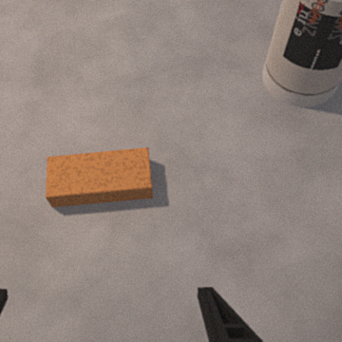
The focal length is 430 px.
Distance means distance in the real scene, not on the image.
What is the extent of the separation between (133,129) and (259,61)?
0.13 meters

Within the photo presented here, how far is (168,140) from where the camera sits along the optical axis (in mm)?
364

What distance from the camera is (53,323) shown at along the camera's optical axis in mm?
296

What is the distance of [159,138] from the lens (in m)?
0.36

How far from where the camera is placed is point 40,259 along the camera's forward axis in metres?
0.32

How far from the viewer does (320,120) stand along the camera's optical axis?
0.37 metres

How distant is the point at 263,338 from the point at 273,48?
0.22m

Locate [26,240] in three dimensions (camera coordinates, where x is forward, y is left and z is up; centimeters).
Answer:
(32.4, 11.1, -5.4)

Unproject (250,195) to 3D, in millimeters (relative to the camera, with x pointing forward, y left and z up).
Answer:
(341, -61, -19)

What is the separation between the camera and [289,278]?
1.022 feet

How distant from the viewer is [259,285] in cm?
30.9

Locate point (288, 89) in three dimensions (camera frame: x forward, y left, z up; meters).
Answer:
(0.365, -0.097, 0.067)

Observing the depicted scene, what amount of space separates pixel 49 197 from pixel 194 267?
119mm

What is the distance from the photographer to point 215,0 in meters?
0.44

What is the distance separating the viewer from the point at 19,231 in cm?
32.7
